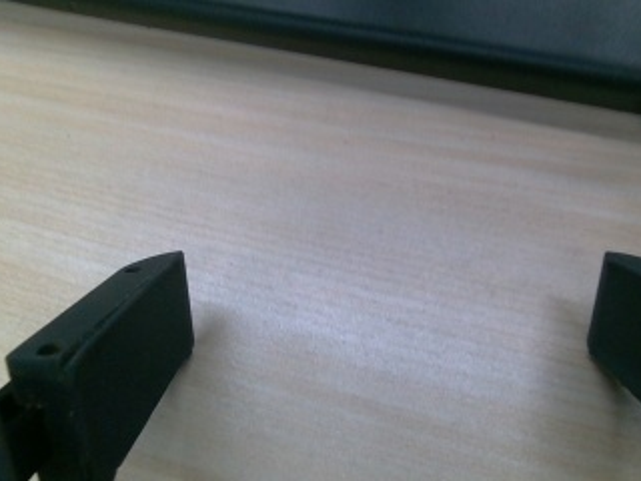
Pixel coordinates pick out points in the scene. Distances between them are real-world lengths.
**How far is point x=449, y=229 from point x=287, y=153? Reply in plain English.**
51 millimeters or so.

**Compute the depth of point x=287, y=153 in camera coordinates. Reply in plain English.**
Point x=287, y=153 sits about 126 millimeters away.

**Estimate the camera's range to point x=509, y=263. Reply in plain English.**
106 millimeters or so.

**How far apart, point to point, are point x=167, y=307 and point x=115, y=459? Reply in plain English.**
It's about 24 millimeters.

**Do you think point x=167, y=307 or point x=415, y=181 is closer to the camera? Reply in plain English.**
Point x=167, y=307 is nearer the lens.

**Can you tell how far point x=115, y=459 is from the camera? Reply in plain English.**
I'd estimate 65 millimeters.

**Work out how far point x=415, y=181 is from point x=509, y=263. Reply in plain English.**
I'd say 33 millimeters.

